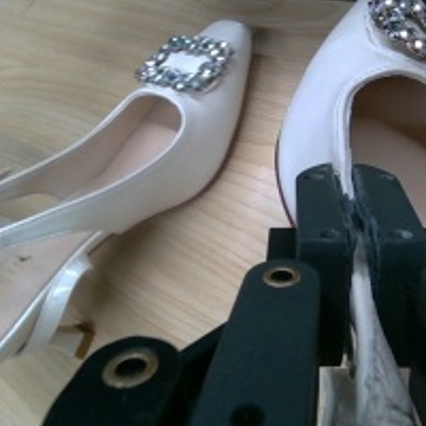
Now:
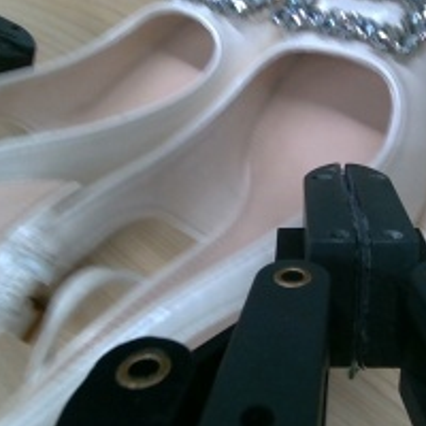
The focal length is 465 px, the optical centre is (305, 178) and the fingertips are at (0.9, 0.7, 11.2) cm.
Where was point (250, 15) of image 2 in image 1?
[203, 88]
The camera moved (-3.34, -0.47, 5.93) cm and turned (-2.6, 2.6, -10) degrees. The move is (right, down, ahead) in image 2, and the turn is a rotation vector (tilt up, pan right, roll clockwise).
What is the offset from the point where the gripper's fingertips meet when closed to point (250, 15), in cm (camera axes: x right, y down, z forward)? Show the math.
In image 1: (203, 88)
Lens distortion: small
Corrected for the turn = (203, 88) rotated by (2.6, -2.6, 10) degrees = (199, 46)
Shift in x = 199 - 250 = -51 px
Pixels from centre = 199 - 305 = -106 px
Depth = (focal length * move right - pixels from centre * move ahead) / shift = (465 * (-3.34) - (-106) * 5.93) / (-51) = (-1553.1 - (-628.58)) / (-51) = -924.52 / (-51) = 18.1 cm
Right of the camera = (x - centre x) * depth / focal length = (250 - 305) * 18.1 / 465 = -2.1 cm
Down from the camera = (y - centre y) * depth / focal length = (15 - 178) * 18.1 / 465 = -6.3 cm
From the fingertips = (right, down, depth) - fingertips = (-2.1, -6.3, 18.1) - (0.9, 0.7, 11.2) = (-3.0, -7.0, 6.9) cm
Would closing now pinch that exact spot? no
